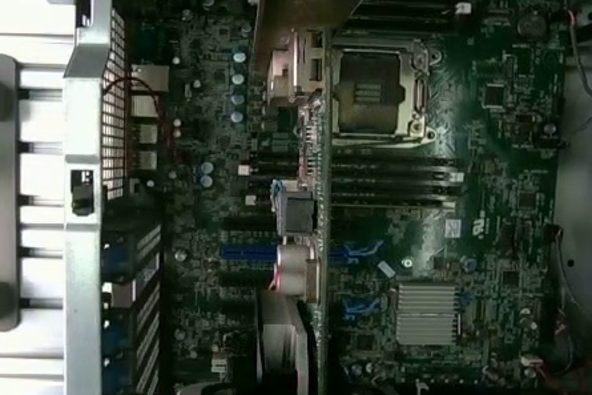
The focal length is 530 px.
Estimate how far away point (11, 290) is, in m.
0.397
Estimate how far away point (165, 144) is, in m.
0.370
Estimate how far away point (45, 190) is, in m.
0.395
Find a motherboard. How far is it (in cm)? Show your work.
Pixel: (423, 149)
Opposite edges: (141, 178), (554, 179)
Apparent span = √((554 − 141)² + (179 − 178)²) = 413 px
Physical span ≈ 30.0 cm
Distance from the camera = focal length × physical span ÷ apparent span = 530 × 30.0 ÷ 413 = 38.5 cm
